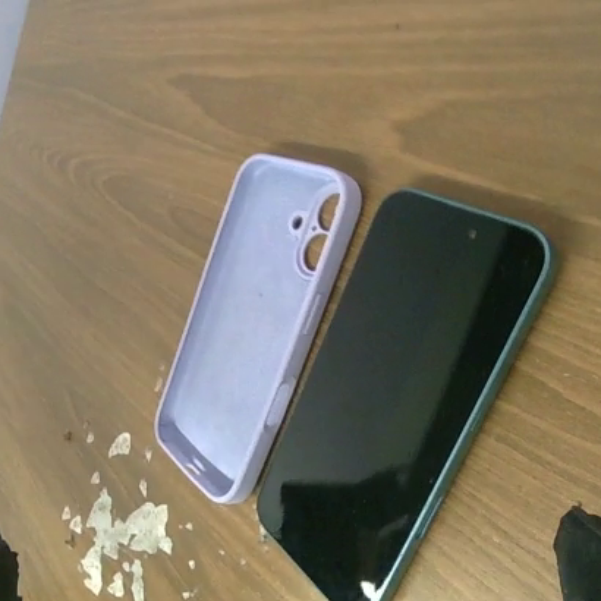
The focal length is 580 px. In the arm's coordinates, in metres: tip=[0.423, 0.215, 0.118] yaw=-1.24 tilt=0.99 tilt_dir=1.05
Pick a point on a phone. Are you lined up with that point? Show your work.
Phone: at (446, 289)
Where the gripper would land if it went straight down: (538, 519)
Gap right in the image ~ -0.017 m
Gap up in the image ~ 0.073 m
Image right, in the arm's axes = (cos(yaw), sin(yaw)) = (cos(-1.24), sin(-1.24)) = (0.325, -0.946)
Image up, in the arm's axes = (-sin(yaw), cos(yaw)) = (0.946, 0.325)
Move = gap right * image right + gap up * image up = -0.017 * (0.325, -0.946) + 0.073 * (0.946, 0.325) = (0.064, 0.040) m
New position = tip + move = (0.423, 0.215) + (0.064, 0.040) = (0.487, 0.255) m
Length of the move = sqrt(0.064**2 + 0.040**2) = 0.075 m
Lined up (within 0.02 m)? 0.075 >= 0.02, so no
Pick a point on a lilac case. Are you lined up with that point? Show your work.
Lilac case: at (260, 301)
Where the gripper would land if it went straight down: (538, 519)
Gap right in the image ~ -0.112 m
Gap up in the image ~ 0.092 m
Image right, in the arm's axes = (cos(yaw), sin(yaw)) = (cos(-1.24), sin(-1.24)) = (0.325, -0.946)
Image up, in the arm's axes = (-sin(yaw), cos(yaw)) = (0.946, 0.325)
Move = gap right * image right + gap up * image up = -0.112 * (0.325, -0.946) + 0.092 * (0.946, 0.325) = (0.051, 0.136) m
New position = tip + move = (0.423, 0.215) + (0.051, 0.136) = (0.474, 0.351) m
Length of the move = sqrt(0.051**2 + 0.136**2) = 0.145 m
Lined up (within 0.02 m)? 0.145 >= 0.02, so no
